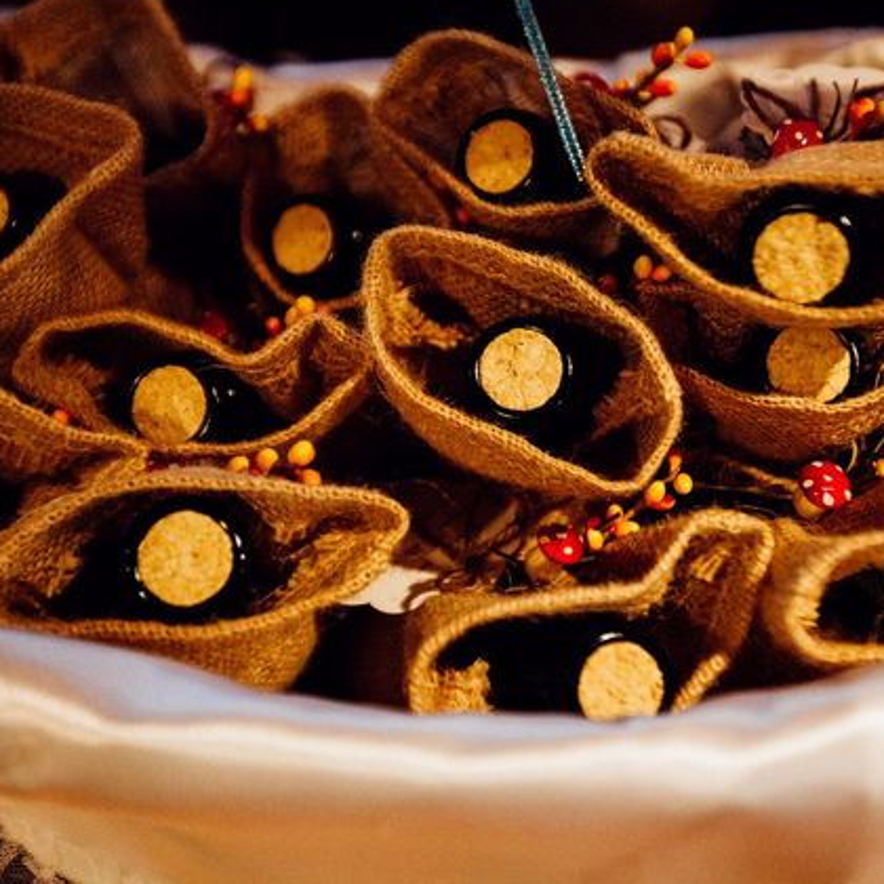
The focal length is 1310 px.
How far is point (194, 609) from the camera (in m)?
0.283
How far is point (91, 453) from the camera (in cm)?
30.7
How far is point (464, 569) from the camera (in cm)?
34.4
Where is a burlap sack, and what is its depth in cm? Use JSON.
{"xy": [224, 645], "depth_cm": 28.0}
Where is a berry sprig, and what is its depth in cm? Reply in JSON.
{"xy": [655, 70], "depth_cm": 31.6}
